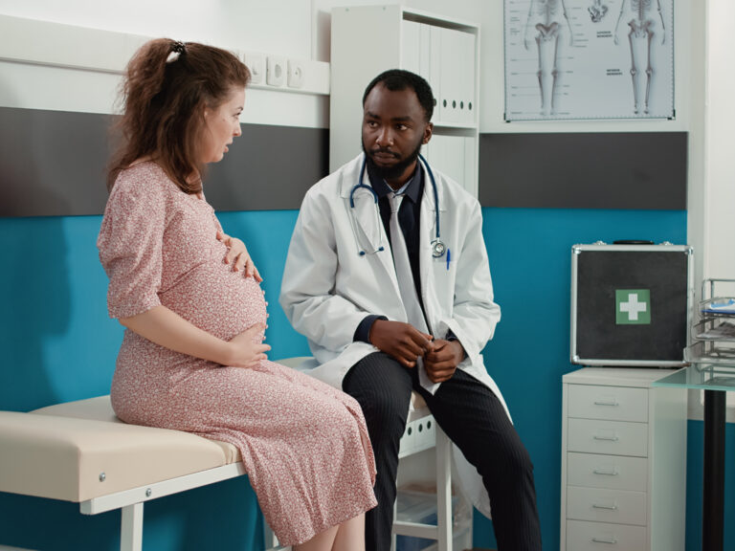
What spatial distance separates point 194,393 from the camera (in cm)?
199

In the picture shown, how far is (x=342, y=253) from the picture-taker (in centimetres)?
261

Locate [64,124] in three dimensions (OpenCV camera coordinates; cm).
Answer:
(-67, -33, 224)

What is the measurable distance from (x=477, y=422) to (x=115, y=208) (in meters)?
1.06

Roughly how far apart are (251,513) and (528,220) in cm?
134

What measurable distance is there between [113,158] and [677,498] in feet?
6.73

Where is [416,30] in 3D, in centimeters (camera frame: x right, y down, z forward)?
(15, -75, 311)

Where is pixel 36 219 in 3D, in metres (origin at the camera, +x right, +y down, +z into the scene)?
(-0.71, -0.12, 2.20)

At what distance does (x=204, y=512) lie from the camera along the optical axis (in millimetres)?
2719

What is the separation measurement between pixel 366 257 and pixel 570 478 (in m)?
1.03

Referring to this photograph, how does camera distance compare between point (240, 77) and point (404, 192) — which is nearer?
point (240, 77)

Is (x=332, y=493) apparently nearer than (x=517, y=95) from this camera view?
Yes

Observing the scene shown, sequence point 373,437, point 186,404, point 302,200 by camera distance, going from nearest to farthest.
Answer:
point 186,404 < point 373,437 < point 302,200

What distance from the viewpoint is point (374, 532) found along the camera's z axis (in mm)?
2311

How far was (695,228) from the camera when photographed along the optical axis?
10.7 feet

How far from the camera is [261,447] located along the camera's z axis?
6.44 ft

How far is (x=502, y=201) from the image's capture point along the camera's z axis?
11.3 ft

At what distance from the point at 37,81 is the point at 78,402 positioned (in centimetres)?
71

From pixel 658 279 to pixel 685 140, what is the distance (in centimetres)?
46

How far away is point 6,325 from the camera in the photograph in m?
2.13

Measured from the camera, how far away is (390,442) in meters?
2.36

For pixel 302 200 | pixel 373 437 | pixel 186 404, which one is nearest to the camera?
pixel 186 404

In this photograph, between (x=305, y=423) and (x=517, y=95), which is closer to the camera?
(x=305, y=423)
